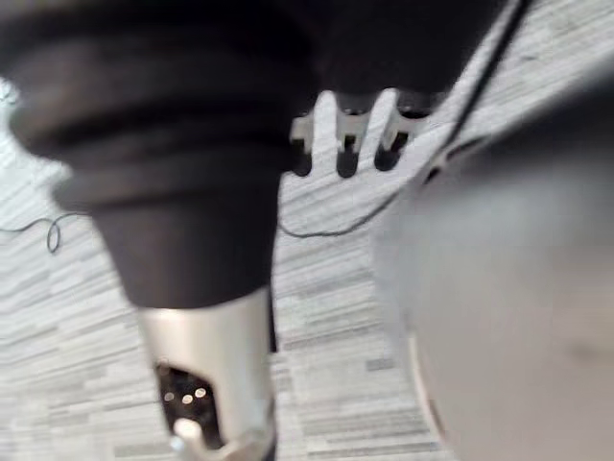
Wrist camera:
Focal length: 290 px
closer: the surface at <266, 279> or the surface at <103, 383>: The surface at <266, 279>
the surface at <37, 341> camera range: 110 cm
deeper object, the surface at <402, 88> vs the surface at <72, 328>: The surface at <72, 328>
